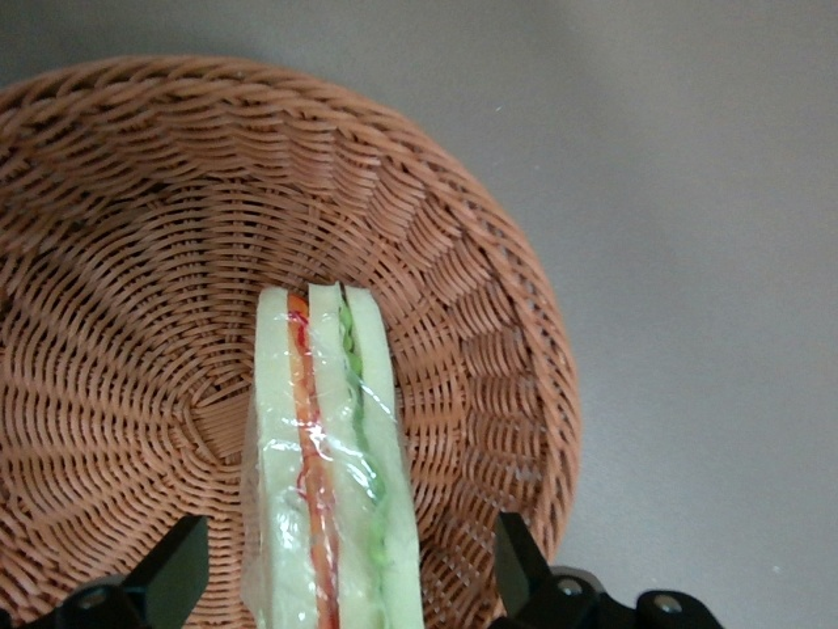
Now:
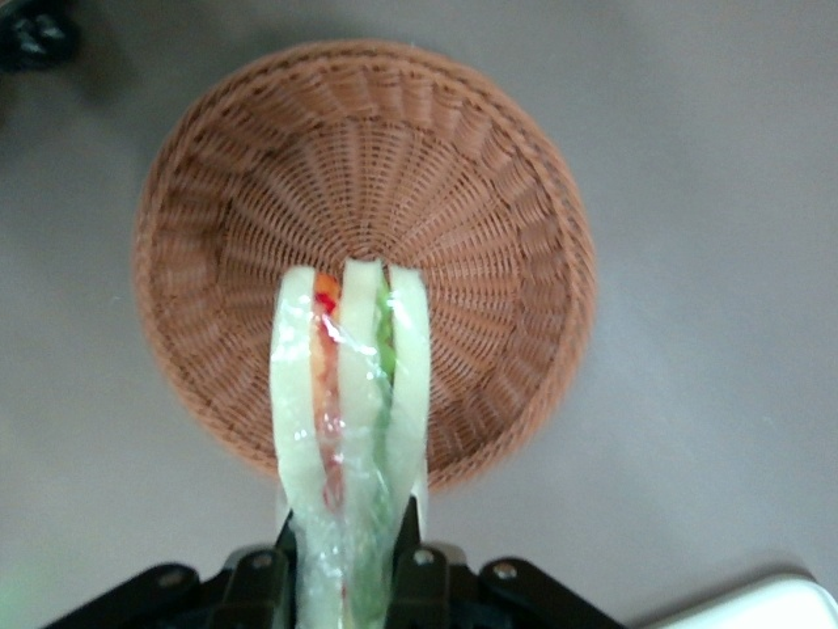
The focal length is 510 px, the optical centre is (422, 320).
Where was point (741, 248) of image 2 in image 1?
[737, 356]
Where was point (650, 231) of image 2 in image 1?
[628, 337]
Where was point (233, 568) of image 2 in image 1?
on the gripper
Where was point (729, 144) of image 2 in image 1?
[716, 229]
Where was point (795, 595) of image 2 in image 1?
out of view
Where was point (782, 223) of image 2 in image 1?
[780, 325]
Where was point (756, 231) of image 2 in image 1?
[752, 335]
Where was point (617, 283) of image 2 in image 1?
[591, 407]
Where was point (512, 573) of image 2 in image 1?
on the gripper
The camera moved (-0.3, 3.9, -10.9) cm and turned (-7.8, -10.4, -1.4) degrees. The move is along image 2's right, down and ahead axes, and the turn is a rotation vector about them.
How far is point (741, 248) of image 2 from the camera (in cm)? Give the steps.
Same point in image 1: (737, 356)
Lens distortion: small
Corrected for the turn = (737, 356) rotated by (7.8, 10.4, 1.4) degrees = (882, 296)
Disparity in x = 882 − 741 = 141 px
Pixels from centre = 882 − 422 = 460 px
Depth = (focal length × move right − pixels from centre × move ahead) / disparity = (510 × (-0.3) − 460 × (-10.9)) / 141 = (-153 − (-5014)) / 141 = 4861 / 141 = 34.5 cm
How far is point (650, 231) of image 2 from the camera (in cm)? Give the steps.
Same point in image 1: (628, 337)
Lens distortion: small
Corrected for the turn = (628, 337) rotated by (7.8, 10.4, 1.4) degrees = (747, 272)
Disparity in x = 747 − 650 = 97 px
Pixels from centre = 747 − 422 = 325 px
Depth = (focal length × move right − pixels from centre × move ahead) / disparity = (510 × (-0.3) − 325 × (-10.9)) / 97 = (-153 − (-3542.5)) / 97 = 3389.5 / 97 = 34.9 cm
